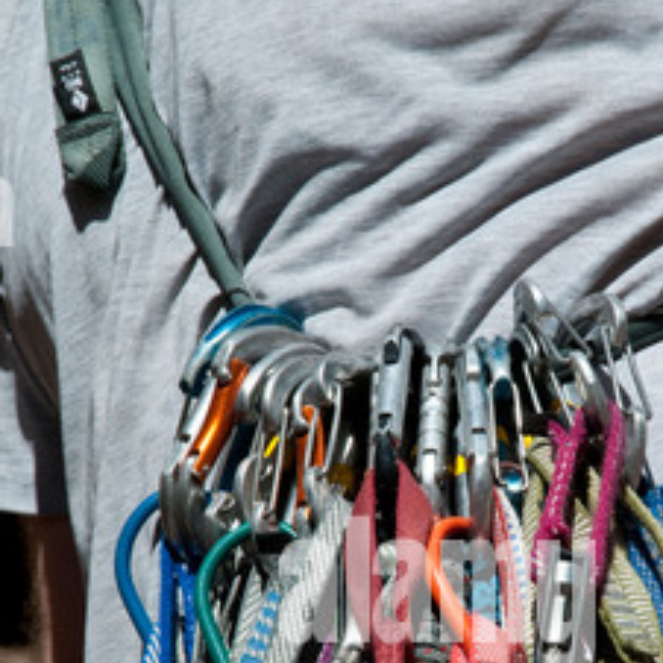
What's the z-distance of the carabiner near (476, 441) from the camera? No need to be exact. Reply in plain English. Close to 4 feet.
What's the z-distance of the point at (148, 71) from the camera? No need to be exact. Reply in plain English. It's 5 feet away.
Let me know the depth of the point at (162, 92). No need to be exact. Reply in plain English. The point at (162, 92) sits about 5 feet away.
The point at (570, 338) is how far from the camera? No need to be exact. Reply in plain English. 5 feet or so.
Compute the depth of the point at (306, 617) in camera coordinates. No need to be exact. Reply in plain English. Around 4 feet.
